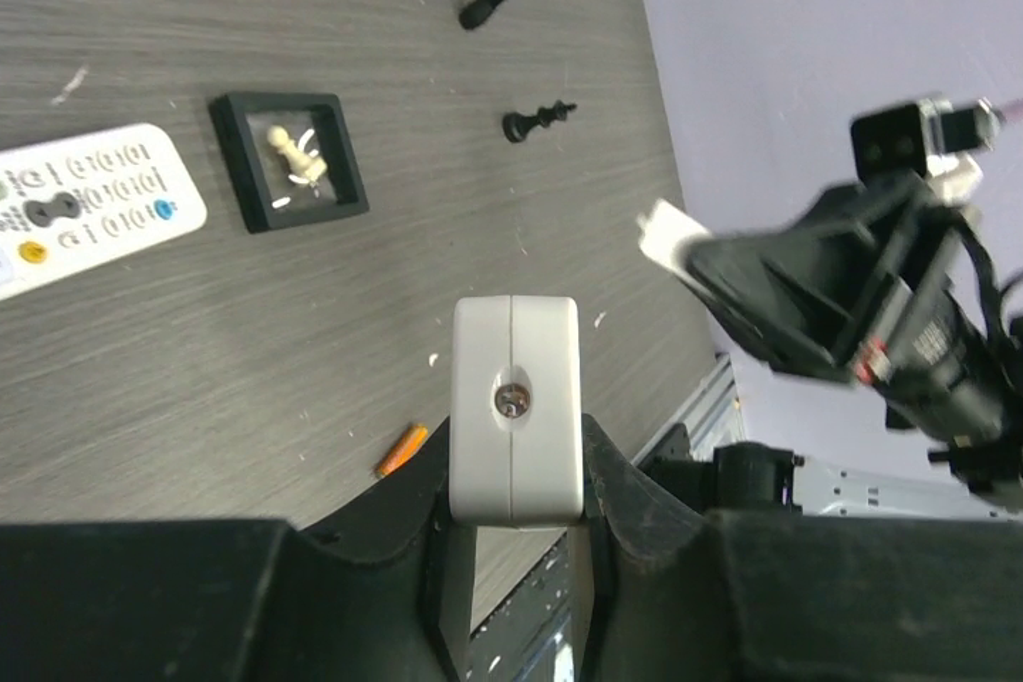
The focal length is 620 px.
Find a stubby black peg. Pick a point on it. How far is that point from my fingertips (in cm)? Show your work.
Where the fingertips would meet: at (517, 418), depth ≈ 14.9 cm
Stubby black peg: at (519, 124), depth ≈ 51.1 cm
Ahead = object depth − fingertip depth = 51.1 − 14.9 = 36.2 cm
Right of the fingertips ≈ -0.6 cm
Down from the fingertips ≈ -20.0 cm
Distance = √(ahead² + right² + down²) = √(36.2² + (-0.6)² + (-20.0)²) = 41.4 cm
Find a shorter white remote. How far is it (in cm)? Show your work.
Location: (46, 209)
Opposite edges: (24, 148), (70, 275)
Apparent size = √((70 − 24)² + (275 − 148)²) = 135 px
True size ≈ 5.0 cm
Depth = focal length × true size / apparent size = 620 × 5.0 / 135 = 23.0 cm
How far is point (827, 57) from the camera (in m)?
0.702
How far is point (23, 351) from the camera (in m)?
0.243
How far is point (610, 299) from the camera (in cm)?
63.3
